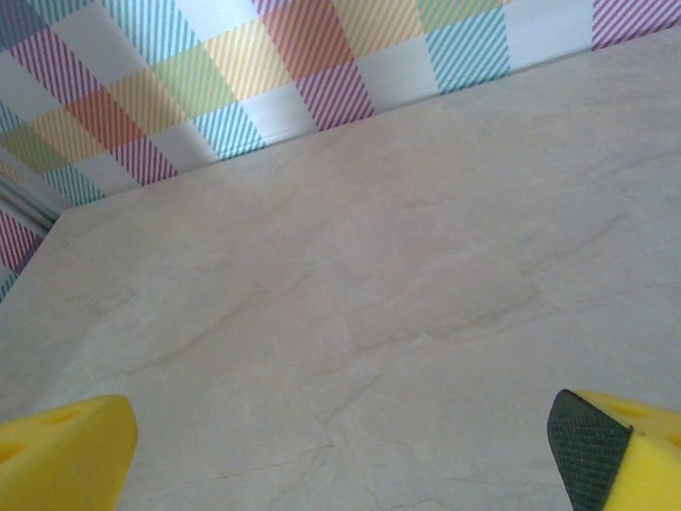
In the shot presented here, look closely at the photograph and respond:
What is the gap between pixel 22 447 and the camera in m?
0.068

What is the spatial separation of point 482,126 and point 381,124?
0.444 feet

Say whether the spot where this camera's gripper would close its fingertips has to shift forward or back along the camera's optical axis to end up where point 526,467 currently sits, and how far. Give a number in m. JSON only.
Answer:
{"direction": "forward", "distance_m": 0.169}

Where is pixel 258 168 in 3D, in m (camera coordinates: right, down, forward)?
(-0.112, -0.128, 0.606)

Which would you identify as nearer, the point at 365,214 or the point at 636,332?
the point at 636,332

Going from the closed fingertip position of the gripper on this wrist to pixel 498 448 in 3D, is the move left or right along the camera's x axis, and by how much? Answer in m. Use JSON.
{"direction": "right", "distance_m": 0.106}

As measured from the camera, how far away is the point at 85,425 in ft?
0.252

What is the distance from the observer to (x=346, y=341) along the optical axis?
1.219 ft

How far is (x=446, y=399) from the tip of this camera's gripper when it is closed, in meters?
0.238

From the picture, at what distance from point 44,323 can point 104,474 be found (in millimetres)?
631

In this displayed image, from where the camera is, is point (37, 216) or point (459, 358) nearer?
point (459, 358)

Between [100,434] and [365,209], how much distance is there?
1.313ft

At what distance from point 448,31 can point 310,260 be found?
311 millimetres

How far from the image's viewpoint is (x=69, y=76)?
1.905ft

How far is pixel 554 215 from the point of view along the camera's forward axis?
14.26 inches

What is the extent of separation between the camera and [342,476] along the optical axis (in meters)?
0.303

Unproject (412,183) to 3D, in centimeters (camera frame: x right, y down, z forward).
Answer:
(8.4, -8.0, 45.8)

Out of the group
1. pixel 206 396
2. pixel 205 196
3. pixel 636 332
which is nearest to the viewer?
pixel 636 332

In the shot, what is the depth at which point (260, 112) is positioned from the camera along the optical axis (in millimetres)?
595

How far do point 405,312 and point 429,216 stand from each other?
0.110 m

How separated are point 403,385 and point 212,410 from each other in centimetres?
18.2

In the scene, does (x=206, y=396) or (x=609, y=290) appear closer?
(x=609, y=290)

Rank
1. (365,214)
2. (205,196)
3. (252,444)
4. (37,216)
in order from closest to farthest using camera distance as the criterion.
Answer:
1. (252,444)
2. (365,214)
3. (205,196)
4. (37,216)

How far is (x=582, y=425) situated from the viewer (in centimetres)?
8.1

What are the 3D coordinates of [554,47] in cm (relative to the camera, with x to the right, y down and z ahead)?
(25.6, -24.5, 48.3)

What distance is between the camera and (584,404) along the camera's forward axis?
0.264 feet

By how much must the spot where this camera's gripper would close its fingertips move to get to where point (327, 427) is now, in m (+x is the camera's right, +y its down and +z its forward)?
(-0.008, 0.100, 0.237)
